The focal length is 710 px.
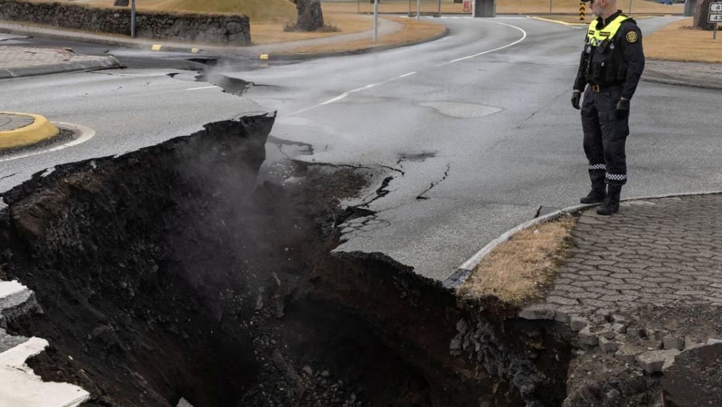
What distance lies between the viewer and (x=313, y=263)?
6.99m

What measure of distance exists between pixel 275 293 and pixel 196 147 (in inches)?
73.4

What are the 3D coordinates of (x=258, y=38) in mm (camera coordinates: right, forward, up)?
(-3723, 25641, 5973)

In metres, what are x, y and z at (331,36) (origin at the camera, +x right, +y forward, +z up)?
(-1.18, 28.13, 6.64)

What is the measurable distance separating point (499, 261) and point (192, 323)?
9.73ft

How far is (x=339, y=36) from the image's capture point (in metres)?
28.4

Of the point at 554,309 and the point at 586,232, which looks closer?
the point at 554,309

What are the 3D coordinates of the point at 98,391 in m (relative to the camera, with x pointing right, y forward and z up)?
(-1.27, 3.42, -0.91)

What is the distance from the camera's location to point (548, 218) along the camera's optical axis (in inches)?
248

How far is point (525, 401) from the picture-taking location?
14.6ft

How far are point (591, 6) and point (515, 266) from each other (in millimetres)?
2859

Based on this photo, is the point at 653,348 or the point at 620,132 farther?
the point at 620,132

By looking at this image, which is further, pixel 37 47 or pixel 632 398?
pixel 37 47

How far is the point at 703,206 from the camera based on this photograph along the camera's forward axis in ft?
22.4

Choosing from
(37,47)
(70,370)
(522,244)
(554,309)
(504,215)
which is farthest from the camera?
(37,47)

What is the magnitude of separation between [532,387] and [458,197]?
3.17 m

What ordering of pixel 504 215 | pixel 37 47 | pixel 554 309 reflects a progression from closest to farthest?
pixel 554 309
pixel 504 215
pixel 37 47

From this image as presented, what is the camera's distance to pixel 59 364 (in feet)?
11.2

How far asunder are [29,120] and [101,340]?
4.52m

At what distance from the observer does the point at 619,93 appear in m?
6.24

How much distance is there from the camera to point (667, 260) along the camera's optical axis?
5253 mm

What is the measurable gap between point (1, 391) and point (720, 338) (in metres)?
3.65

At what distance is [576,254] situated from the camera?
213 inches
